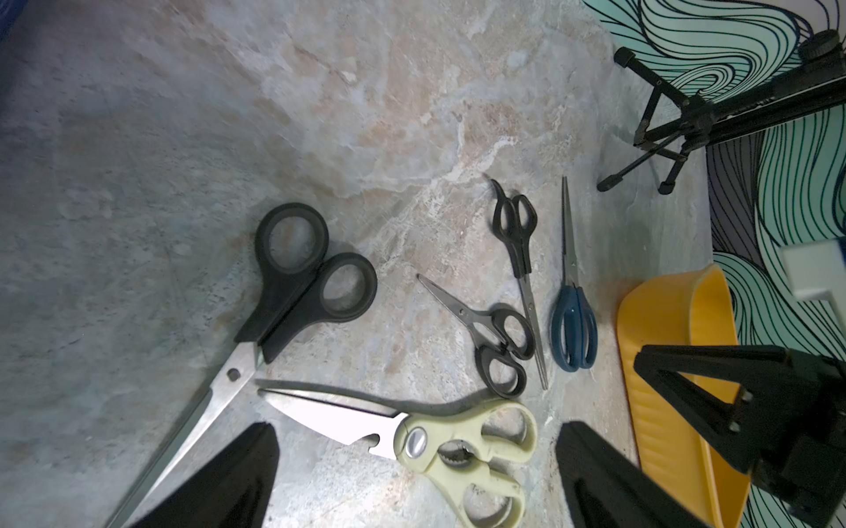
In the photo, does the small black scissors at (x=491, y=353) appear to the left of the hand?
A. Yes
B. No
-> B
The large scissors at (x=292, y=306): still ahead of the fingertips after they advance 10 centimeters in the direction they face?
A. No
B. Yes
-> A
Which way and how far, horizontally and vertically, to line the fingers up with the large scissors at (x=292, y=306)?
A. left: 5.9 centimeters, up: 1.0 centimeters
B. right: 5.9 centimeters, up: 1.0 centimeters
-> A
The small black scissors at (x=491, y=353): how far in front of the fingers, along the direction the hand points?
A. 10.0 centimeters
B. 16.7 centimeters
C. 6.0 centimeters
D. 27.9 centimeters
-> A
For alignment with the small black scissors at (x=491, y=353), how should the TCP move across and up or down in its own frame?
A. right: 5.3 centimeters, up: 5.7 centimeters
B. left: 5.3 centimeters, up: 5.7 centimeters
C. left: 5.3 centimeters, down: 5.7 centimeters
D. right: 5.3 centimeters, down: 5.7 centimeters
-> D
